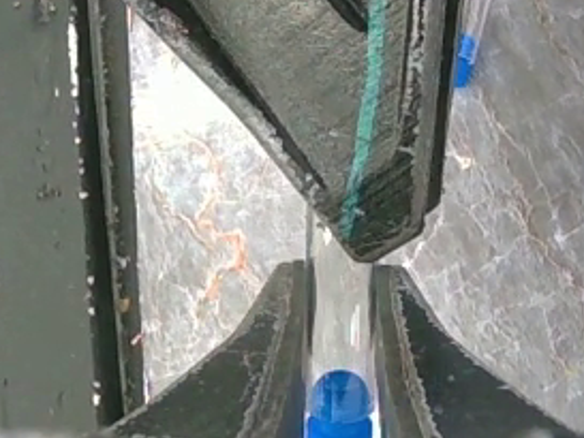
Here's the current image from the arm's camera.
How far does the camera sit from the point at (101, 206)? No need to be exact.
0.33 m
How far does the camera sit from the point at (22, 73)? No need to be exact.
0.34 m
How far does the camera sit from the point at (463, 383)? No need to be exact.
0.09 m
